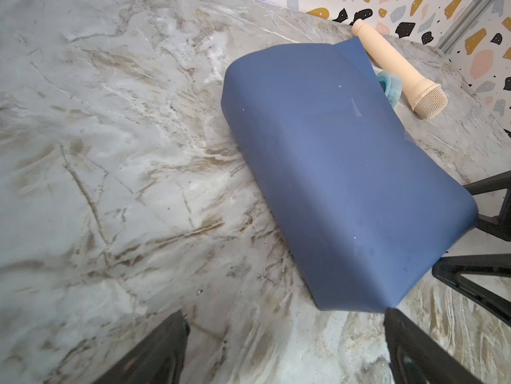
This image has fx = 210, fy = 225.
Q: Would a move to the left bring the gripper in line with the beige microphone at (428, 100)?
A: no
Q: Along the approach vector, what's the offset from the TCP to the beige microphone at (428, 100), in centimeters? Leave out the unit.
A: 32.8
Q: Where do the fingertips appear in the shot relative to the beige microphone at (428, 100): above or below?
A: below
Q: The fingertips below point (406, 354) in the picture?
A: no
